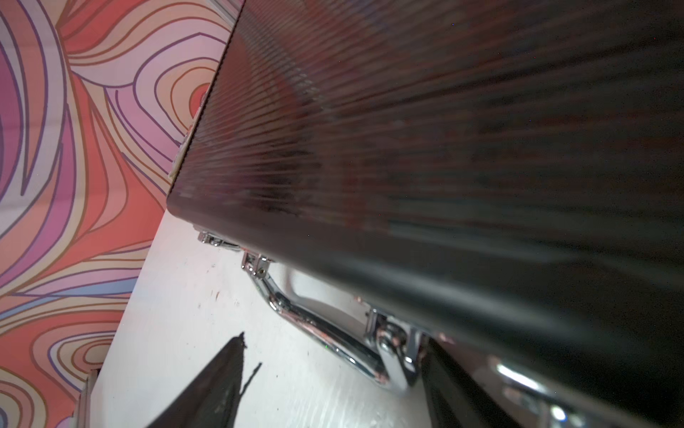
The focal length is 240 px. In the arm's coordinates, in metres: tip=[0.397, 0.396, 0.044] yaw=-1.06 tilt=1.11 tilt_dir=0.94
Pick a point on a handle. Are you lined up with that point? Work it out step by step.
Handle: at (322, 333)
Going straight down, the gripper lands at: (366, 350)
Offset right in the picture ≈ -0.026 m
Offset up in the picture ≈ 0.007 m
Picture right, in the arm's axes = (cos(yaw), sin(yaw)) = (cos(-1.06), sin(-1.06)) = (0.489, -0.872)
Picture up, in the arm's axes = (-sin(yaw), cos(yaw)) = (0.872, 0.489)
Move = offset right * picture right + offset up * picture up = -0.026 * (0.489, -0.872) + 0.007 * (0.872, 0.489) = (-0.007, 0.026) m
Goal = tip + move = (0.397, 0.396) + (-0.007, 0.026) = (0.390, 0.422) m
Distance to move = sqrt((-0.007)^2 + 0.026^2) = 0.027 m
Lined up (within 0.02 m)? 0.027 >= 0.02, so no
